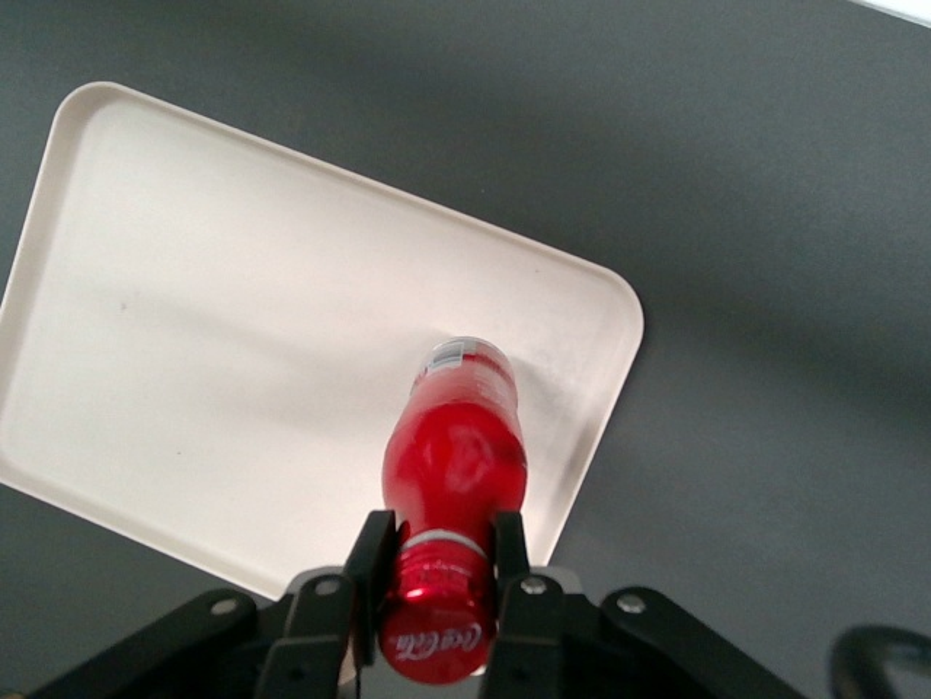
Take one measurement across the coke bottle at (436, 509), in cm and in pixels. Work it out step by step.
Physical span ≈ 3.7 cm
Edge pixels: (388, 509), (519, 511)
Span in pixels = √((519 - 388)² + (511 - 509)²) = 131 px
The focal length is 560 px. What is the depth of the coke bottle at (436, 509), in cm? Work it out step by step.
Distance = focal length · physical span / span in pixels = 560 · 3.7 / 131 = 15.8 cm
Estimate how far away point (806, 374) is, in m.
0.34
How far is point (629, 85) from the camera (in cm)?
33.2
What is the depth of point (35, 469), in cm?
37.3
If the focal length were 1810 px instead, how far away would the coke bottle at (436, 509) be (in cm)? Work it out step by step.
Distance = focal length · physical span / span in pixels = 1810 · 3.7 / 131 = 51.1 cm
